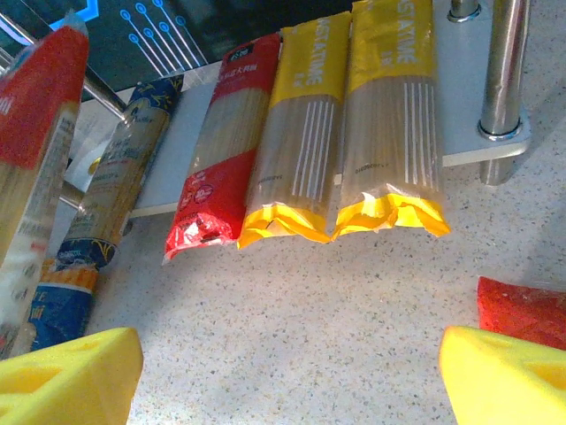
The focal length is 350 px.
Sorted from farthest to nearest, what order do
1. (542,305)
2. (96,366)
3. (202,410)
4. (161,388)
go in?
(161,388), (202,410), (542,305), (96,366)

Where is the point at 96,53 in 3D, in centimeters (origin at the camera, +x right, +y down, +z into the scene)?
(-36.5, -31.7, 66.8)

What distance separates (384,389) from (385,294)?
0.249ft

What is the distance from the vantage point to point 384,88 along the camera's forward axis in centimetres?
29.7

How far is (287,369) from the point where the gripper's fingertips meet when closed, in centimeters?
23.4

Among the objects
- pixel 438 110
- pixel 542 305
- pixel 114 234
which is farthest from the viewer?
pixel 114 234

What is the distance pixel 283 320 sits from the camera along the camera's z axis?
12.94 inches

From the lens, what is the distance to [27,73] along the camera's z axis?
23.2cm

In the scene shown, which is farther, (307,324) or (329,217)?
(307,324)

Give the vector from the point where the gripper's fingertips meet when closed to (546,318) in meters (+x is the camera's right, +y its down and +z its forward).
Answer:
(0.163, 0.029, 0.122)

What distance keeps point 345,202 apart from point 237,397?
201 millimetres

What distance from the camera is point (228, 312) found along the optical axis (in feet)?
1.174

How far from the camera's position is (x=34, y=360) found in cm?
7.2

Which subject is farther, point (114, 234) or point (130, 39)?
point (130, 39)

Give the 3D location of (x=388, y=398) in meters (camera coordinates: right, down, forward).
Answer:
(0.080, 0.140, 0.263)

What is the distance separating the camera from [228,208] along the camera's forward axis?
0.298 metres

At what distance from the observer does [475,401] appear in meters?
0.077

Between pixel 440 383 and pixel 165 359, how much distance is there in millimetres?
262

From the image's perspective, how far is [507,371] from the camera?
0.218 feet

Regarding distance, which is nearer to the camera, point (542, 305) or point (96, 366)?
point (96, 366)

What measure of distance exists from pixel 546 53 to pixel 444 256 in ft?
0.842

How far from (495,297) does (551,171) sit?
141mm

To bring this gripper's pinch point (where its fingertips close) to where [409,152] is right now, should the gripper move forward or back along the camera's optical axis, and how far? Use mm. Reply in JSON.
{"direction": "forward", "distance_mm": 161}

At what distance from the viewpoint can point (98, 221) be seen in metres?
0.371

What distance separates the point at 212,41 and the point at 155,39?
0.110m

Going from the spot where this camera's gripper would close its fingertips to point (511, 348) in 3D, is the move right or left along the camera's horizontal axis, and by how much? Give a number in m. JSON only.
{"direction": "right", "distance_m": 0.048}

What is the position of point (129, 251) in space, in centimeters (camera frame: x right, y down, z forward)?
(-20.9, 4.8, 46.5)
